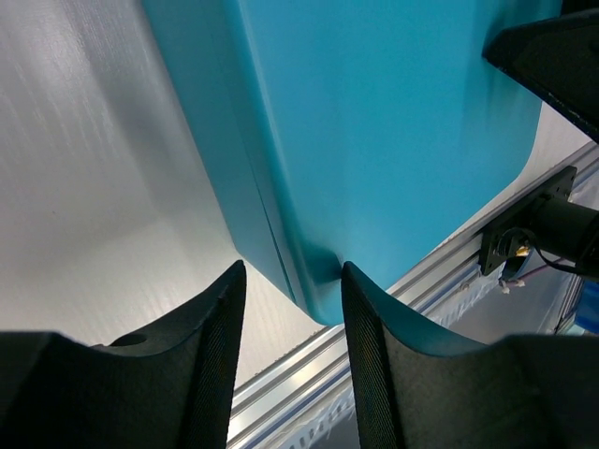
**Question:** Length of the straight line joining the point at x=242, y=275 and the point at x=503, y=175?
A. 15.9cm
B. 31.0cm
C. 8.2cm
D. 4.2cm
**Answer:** A

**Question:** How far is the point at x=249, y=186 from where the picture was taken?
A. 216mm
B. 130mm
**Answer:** B

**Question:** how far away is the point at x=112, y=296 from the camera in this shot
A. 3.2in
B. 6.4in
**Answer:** B

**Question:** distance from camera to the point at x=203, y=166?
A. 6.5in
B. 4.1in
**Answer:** A

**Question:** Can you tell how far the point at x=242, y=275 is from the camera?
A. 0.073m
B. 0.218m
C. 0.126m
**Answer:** C

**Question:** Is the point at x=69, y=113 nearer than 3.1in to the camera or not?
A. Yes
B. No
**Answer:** B

